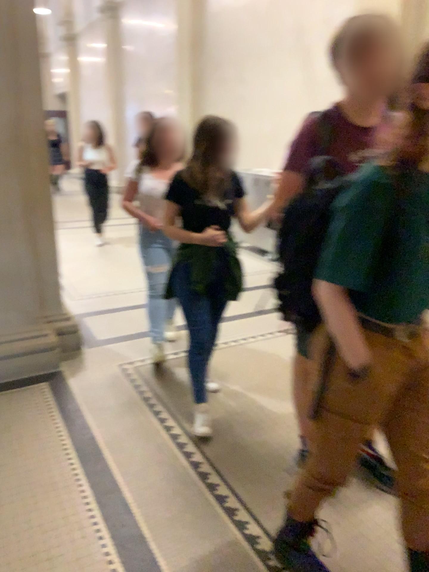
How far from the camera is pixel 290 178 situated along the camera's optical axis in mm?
1702

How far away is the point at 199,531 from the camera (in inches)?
71.7

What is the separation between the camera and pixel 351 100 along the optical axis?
5.50 feet

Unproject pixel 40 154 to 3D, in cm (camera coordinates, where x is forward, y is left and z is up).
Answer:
(291, 106, 79)

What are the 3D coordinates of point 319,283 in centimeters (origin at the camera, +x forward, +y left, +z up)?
(123, -27, 0)

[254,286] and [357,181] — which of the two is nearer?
[357,181]

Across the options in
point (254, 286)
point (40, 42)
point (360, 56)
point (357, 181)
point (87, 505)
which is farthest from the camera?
point (254, 286)

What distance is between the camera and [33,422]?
250 cm

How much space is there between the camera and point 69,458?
7.29 ft

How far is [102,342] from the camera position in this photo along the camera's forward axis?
3.46 meters

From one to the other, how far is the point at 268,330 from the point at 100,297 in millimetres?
1573

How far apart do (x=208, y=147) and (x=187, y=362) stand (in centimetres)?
108

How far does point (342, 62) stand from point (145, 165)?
1682 millimetres

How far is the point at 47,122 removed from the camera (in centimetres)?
295

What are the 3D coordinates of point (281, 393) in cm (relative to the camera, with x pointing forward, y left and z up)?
(282, -39, -64)

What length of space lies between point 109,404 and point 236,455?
2.67ft

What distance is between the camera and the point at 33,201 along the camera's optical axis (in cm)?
291

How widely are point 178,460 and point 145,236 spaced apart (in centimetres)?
155

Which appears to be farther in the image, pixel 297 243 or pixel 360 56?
pixel 360 56

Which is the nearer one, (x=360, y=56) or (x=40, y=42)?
(x=360, y=56)

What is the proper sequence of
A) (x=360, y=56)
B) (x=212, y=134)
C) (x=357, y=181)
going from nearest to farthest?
(x=357, y=181)
(x=360, y=56)
(x=212, y=134)

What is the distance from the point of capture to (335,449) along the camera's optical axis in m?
1.35

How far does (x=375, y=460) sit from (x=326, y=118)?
56.0 inches
